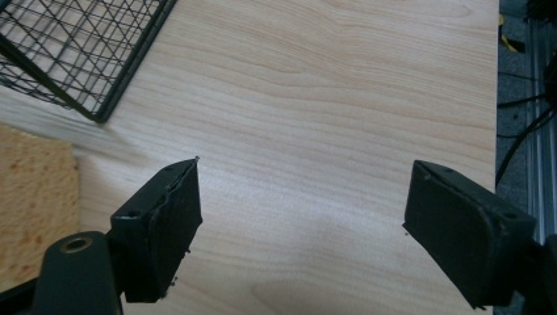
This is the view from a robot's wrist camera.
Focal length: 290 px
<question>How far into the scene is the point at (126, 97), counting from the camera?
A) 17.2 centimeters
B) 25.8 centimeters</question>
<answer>A</answer>
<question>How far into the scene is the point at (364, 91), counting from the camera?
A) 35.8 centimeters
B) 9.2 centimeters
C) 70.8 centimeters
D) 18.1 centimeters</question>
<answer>D</answer>
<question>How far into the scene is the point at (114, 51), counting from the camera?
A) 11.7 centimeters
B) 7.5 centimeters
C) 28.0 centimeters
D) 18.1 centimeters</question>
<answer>D</answer>
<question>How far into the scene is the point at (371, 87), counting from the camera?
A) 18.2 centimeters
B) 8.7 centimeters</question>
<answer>A</answer>
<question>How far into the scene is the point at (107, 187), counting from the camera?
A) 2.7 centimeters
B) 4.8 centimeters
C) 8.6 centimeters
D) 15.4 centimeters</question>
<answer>D</answer>
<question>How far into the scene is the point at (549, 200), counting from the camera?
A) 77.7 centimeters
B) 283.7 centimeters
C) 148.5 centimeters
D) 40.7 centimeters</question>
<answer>A</answer>
